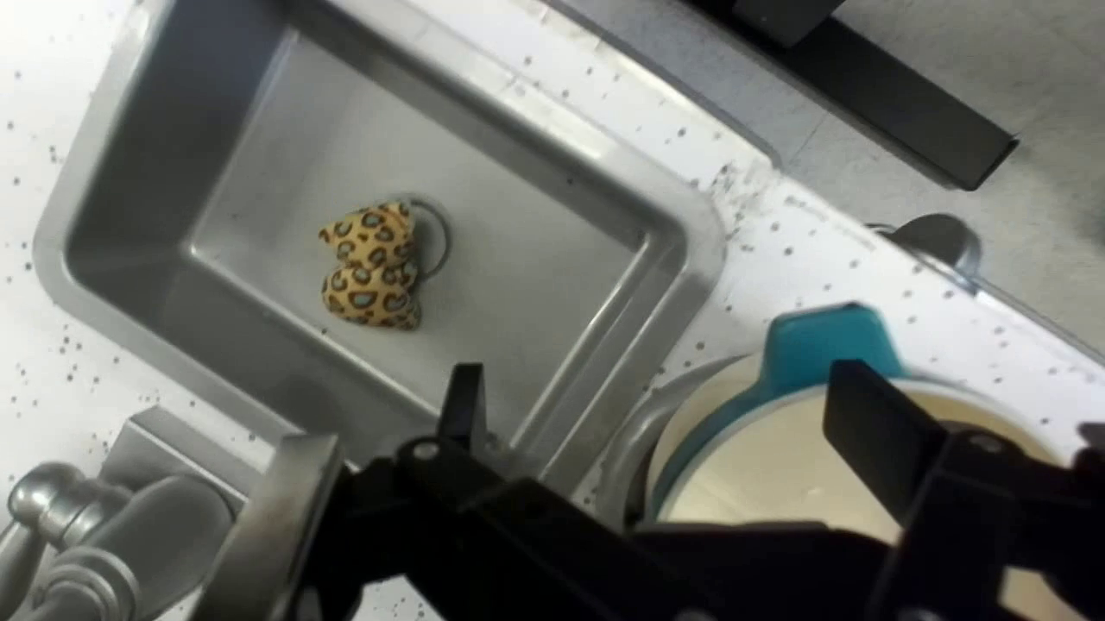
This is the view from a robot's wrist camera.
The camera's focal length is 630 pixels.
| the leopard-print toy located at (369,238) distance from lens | 298 mm. |
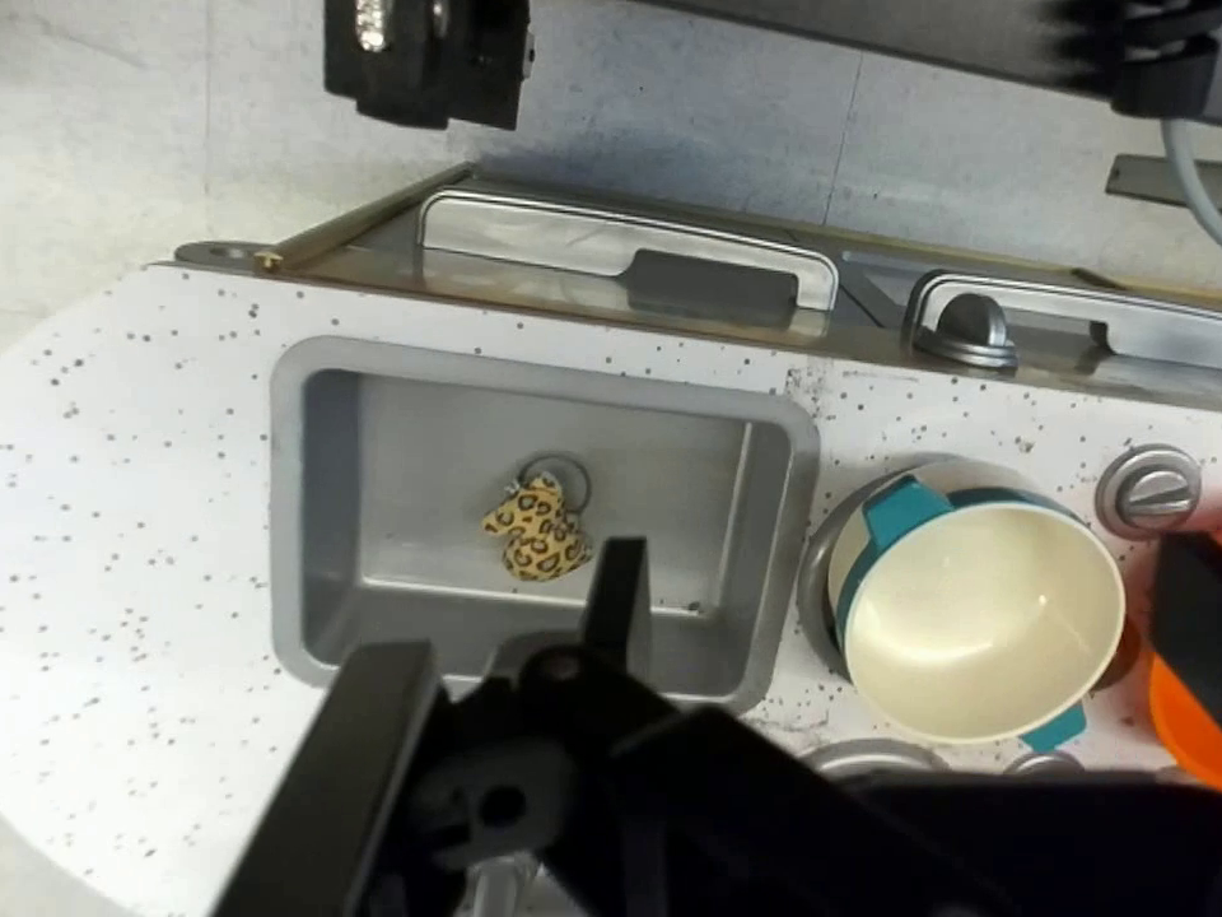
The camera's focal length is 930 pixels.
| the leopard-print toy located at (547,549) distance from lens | 509 mm. |
